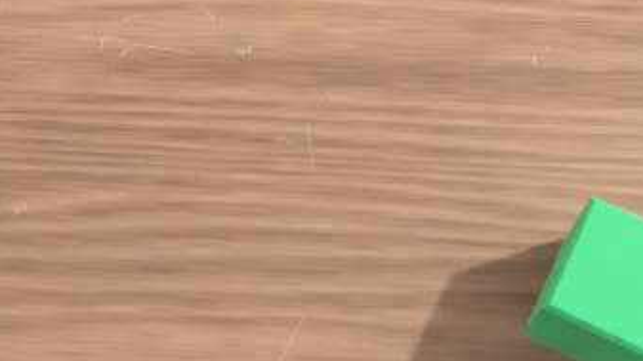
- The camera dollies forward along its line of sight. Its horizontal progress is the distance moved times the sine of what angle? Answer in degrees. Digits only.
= 24
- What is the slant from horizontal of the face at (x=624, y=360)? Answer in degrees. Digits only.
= 90
